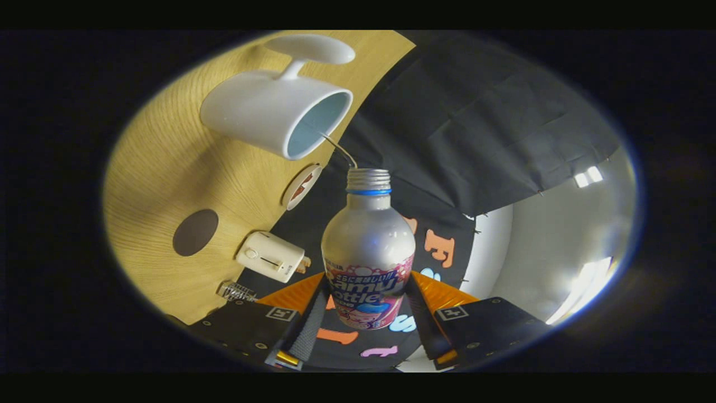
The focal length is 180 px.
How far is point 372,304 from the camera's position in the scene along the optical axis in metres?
0.110

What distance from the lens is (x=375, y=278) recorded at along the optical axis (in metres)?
0.102

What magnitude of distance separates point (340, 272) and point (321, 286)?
29 millimetres

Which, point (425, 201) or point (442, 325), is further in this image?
point (425, 201)

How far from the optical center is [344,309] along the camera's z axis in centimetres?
11.9

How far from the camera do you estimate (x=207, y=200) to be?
0.159 m

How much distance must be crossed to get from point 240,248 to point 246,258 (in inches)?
1.62

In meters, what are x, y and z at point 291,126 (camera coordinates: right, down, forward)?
(-0.036, -0.047, 0.078)

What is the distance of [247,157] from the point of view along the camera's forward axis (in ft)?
0.640

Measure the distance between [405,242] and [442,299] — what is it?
4.9 cm

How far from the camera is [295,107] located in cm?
7.5

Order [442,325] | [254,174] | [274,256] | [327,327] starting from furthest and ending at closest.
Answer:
[327,327], [274,256], [254,174], [442,325]

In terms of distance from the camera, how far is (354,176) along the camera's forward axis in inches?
4.15

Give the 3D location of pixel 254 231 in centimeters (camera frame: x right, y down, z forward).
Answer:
(-29.7, 7.0, 43.2)

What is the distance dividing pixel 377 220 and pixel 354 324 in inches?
4.14

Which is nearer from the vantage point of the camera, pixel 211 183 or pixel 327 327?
pixel 211 183

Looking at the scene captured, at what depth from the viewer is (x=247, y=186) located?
9.92 inches
